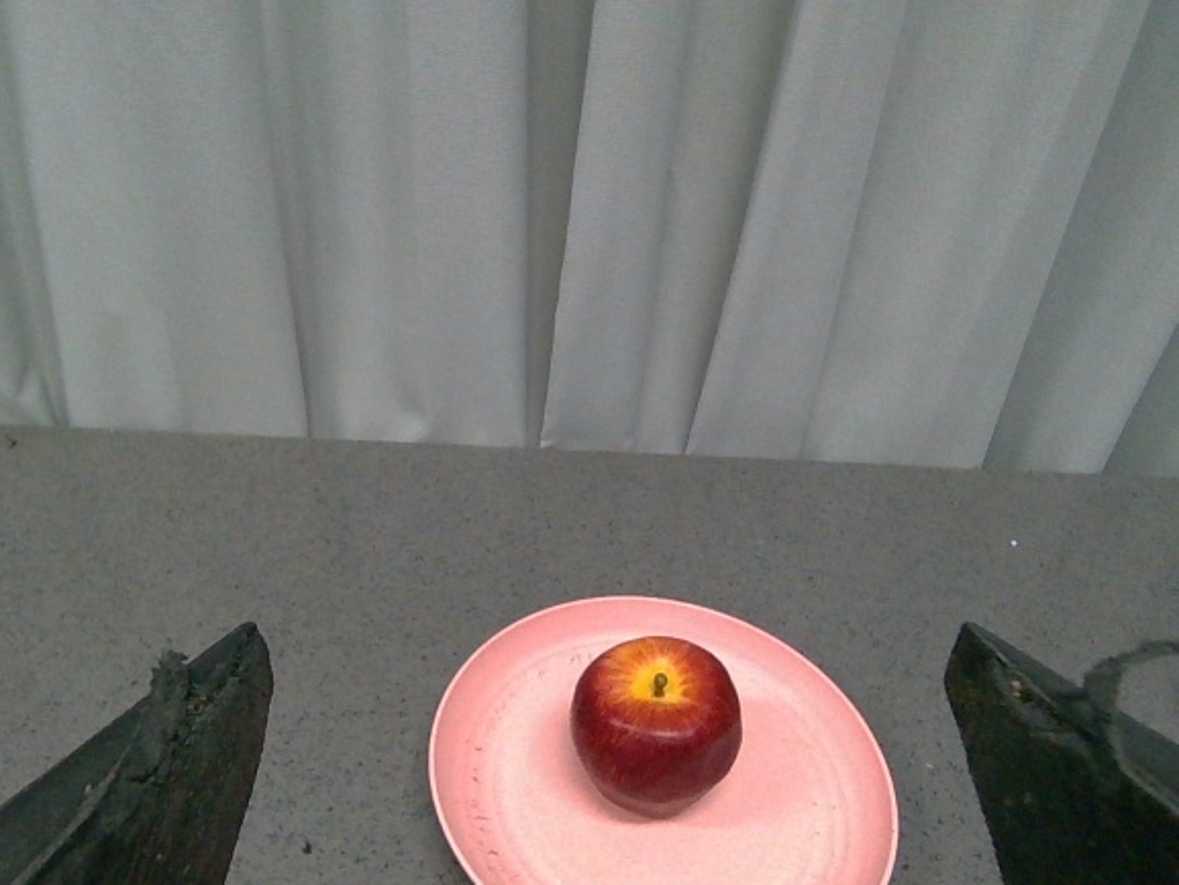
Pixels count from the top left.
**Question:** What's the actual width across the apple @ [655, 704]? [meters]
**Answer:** Around 0.078 m

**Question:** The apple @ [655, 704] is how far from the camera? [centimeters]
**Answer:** Around 36.6 cm

